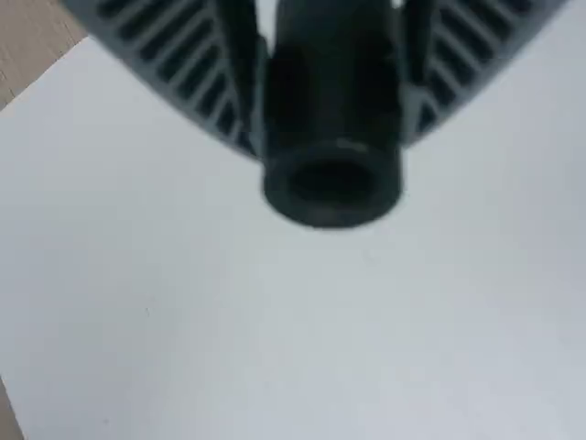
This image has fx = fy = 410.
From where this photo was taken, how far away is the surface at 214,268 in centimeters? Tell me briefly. In this image, the depth of the surface at 214,268 is roughly 28.6 centimeters.
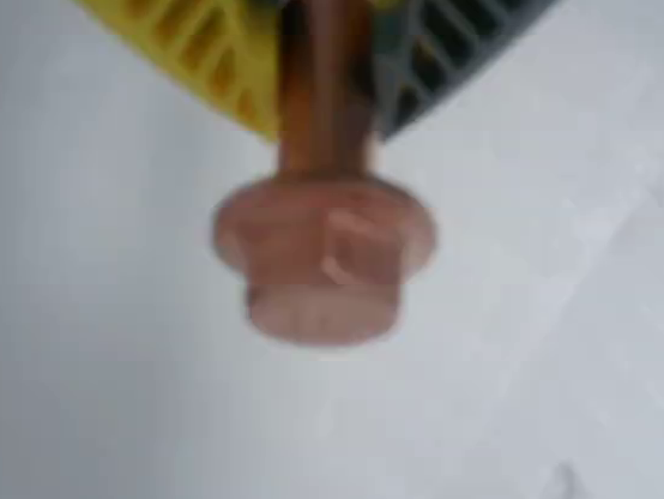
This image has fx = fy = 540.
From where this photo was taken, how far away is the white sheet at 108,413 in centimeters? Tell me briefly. In this image, the depth of the white sheet at 108,413 is roughly 19.6 centimeters.
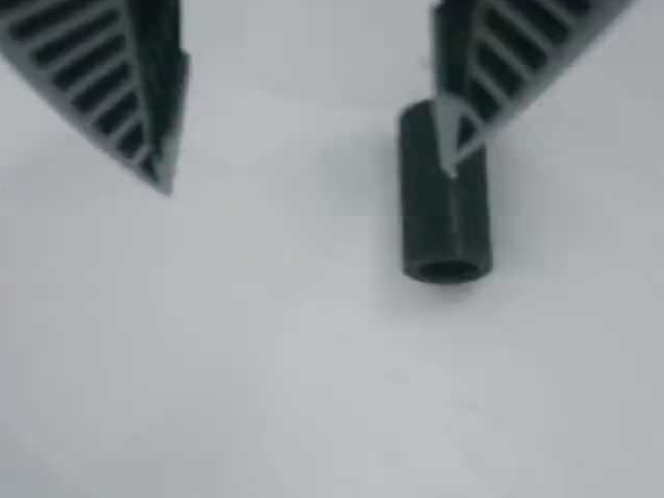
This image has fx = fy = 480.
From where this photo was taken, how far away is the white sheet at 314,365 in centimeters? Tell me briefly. In this image, the depth of the white sheet at 314,365 is roughly 22.9 centimeters.
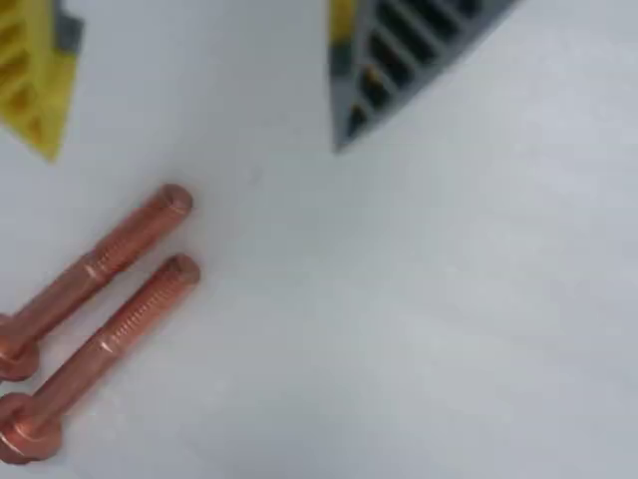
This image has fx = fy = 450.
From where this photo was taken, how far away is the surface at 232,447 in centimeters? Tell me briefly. In this image, the depth of the surface at 232,447 is roughly 17.8 centimeters.
